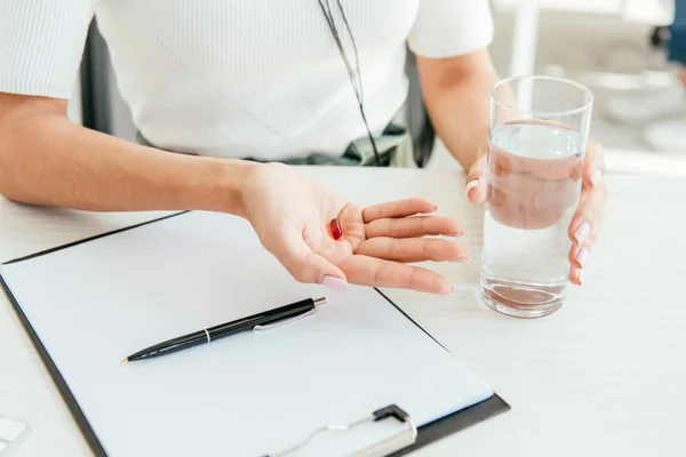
Input: From where this photo was taken, how far away is the clear glass of water at (532, 191) in cm? No need to be exact. Reply in plain English.
Output: That's 78 cm.
Input: checking depth order, the surface at (447, 207) or the black ballpoint pen nearer the camera? Reply in plain English.
Output: Closer: the black ballpoint pen
Input: Is the pen clip at (282, 321) farther from the camera than the surface at (29, 136), or is it the other way around? Reply in plain English.
Output: Looks like the surface at (29, 136).
Input: Find the distance between the surface at (338, 0) and the camera. I need it in cm. No need to be exact. Reply in plain English.
Output: I'd say 101 cm.
Input: What distance is the surface at (375, 336) from the camera at in cm? No need to be exact. Reply in plain English.
Output: It's about 78 cm away.
